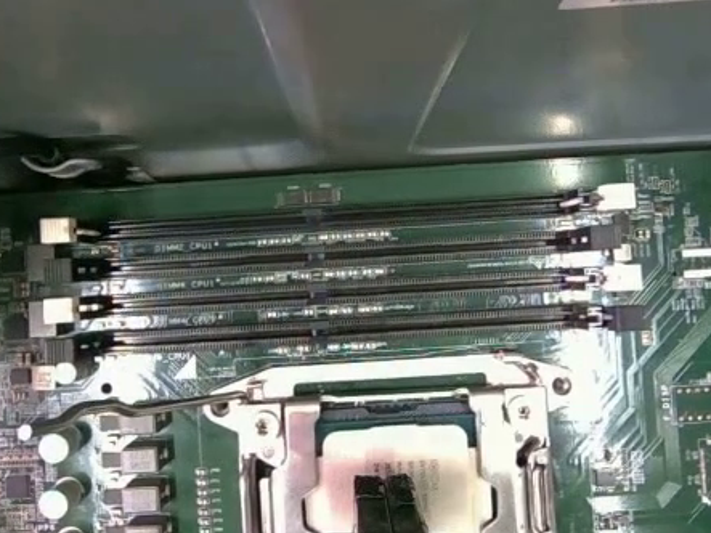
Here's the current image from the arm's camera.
[request] The spot at pixel (219,105) to the thin metal locking lever located at (148,411), how far?
Options: 0.051 m | 0.168 m | 0.093 m
[reply] 0.093 m
[request] Tell me the distance from the viewpoint to the thin metal locking lever located at (148,411).
Options: 0.172 m | 0.250 m
[reply] 0.172 m
[request] In three-dimensional space, how far apart are the spot at pixel (410,28) and the cpu cover located at (275,484)?
Options: 0.127 m | 0.232 m
[reply] 0.127 m
[request] As seen in the photo, which lies farther from the camera: the spot at pixel (219,105) or the cpu cover located at (275,484)?
Options: the spot at pixel (219,105) | the cpu cover located at (275,484)
[reply] the cpu cover located at (275,484)
